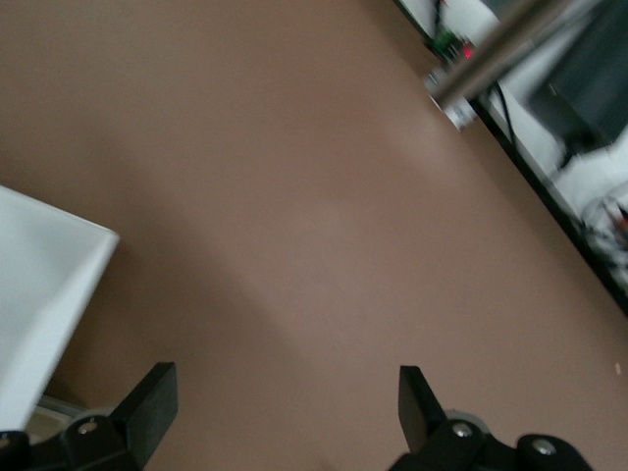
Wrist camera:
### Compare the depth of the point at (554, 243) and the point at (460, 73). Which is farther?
point at (554, 243)

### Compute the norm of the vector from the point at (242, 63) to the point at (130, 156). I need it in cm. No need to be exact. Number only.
18

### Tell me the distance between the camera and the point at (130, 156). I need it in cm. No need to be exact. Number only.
45

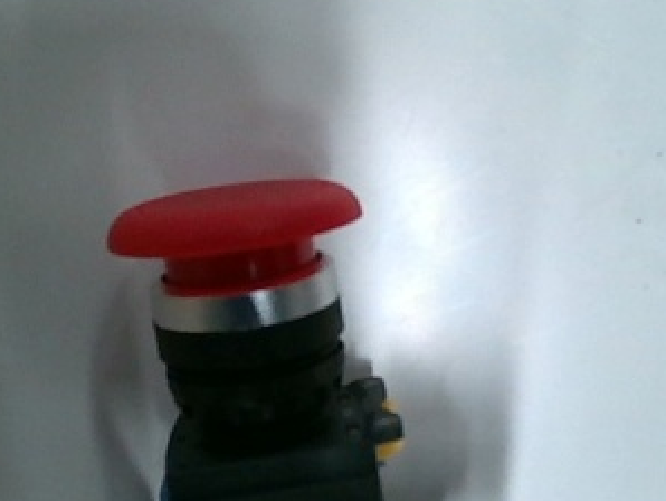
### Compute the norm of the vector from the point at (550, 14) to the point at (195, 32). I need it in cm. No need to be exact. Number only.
7

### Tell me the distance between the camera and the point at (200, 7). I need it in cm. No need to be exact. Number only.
17

